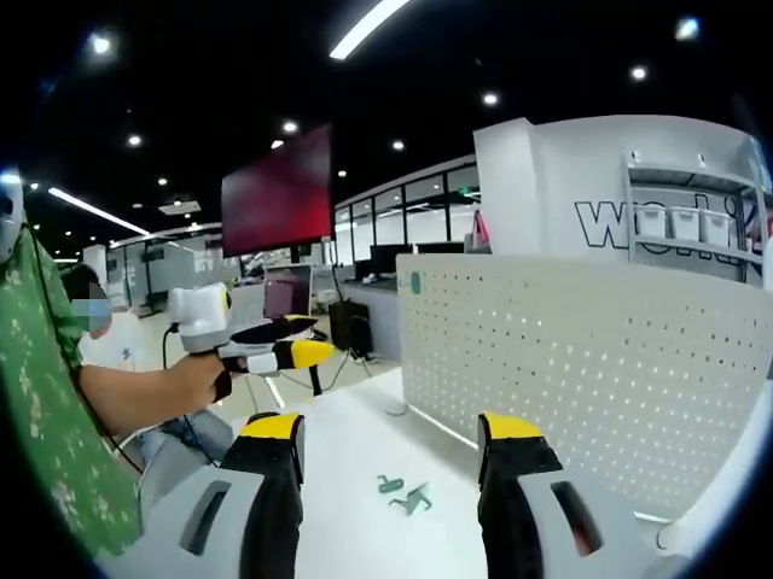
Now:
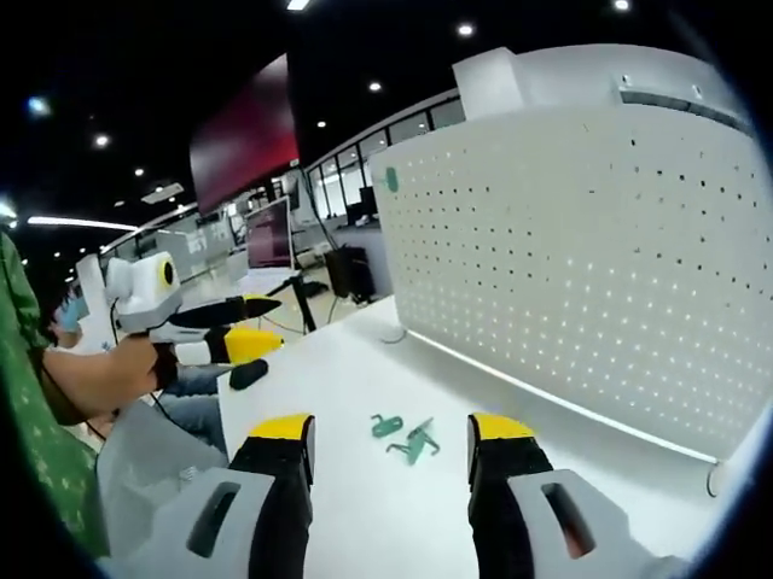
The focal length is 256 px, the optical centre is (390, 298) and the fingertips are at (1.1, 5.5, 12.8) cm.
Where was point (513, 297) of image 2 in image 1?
[505, 383]
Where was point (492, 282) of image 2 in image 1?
[488, 369]
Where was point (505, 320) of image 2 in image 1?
[495, 401]
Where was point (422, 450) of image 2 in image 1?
[418, 506]
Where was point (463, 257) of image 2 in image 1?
[466, 350]
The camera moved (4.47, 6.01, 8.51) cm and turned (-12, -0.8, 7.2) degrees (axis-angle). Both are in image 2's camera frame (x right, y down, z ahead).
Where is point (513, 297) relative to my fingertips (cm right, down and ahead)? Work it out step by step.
Match in image 1: (505, 383)
Lens distortion: too large to triangulate
Depth ≈ 30.1 cm
Right of the camera ≈ 15.8 cm
Down from the camera ≈ -0.2 cm
Offset = (right, down, depth) - fingertips = (15.8, -0.2, 30.1) - (1.1, 5.5, 12.8) = (14.7, -5.7, 17.3) cm
Would the fingertips close on that exact spot? no
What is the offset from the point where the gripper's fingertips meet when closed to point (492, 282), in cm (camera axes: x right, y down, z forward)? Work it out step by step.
Match in image 1: (488, 369)
Lens distortion: too large to triangulate
Depth ≈ 32.3 cm
Right of the camera ≈ 13.6 cm
Down from the camera ≈ -2.1 cm
Offset = (right, down, depth) - fingertips = (13.6, -2.1, 32.3) - (1.1, 5.5, 12.8) = (12.5, -7.6, 19.5) cm
Would the fingertips close on that exact spot? no
